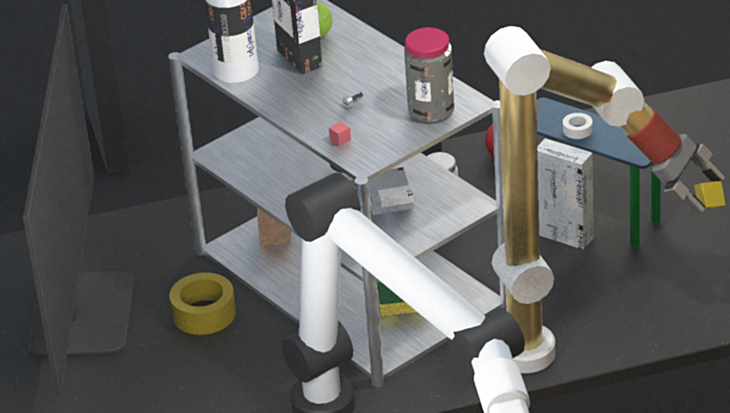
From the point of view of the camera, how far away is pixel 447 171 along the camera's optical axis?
4.429 metres

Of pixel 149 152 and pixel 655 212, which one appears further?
pixel 149 152

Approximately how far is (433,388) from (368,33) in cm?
61.8

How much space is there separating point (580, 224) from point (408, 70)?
22.52 inches

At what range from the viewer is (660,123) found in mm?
4247

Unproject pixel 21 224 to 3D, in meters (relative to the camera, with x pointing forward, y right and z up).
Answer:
(5.891, -0.786, -0.040)

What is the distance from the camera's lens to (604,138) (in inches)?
178.40

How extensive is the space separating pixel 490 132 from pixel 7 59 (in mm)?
2014

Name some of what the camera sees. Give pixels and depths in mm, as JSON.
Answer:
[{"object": "monitor", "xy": [61, 227], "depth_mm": 4324}]

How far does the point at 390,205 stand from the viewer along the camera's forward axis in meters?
4.338

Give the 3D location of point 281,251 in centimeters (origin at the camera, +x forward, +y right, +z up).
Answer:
(462.0, -15.0, -8.1)

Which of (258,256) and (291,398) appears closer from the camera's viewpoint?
(291,398)

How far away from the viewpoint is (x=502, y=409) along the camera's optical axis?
382.6 centimetres

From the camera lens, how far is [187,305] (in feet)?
14.622

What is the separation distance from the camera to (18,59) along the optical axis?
6.431 m

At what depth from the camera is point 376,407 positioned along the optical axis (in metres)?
4.287

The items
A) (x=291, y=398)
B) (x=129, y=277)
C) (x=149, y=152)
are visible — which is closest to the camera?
(x=291, y=398)
